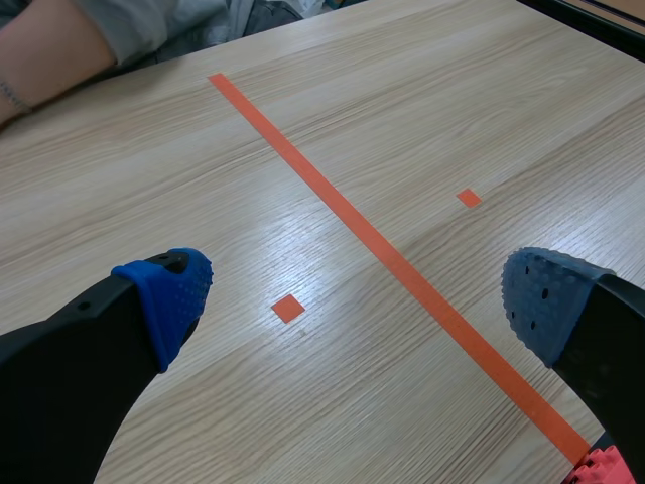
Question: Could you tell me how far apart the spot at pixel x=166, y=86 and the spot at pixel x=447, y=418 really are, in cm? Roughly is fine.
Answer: roughly 46 centimetres

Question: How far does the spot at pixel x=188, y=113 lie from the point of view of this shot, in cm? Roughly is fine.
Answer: roughly 45 centimetres

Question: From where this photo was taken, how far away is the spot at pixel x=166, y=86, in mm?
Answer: roughly 474 millimetres

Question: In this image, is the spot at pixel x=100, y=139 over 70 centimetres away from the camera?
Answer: no

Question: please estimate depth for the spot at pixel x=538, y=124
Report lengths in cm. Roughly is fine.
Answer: roughly 47 centimetres

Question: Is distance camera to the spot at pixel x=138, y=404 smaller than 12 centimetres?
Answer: no

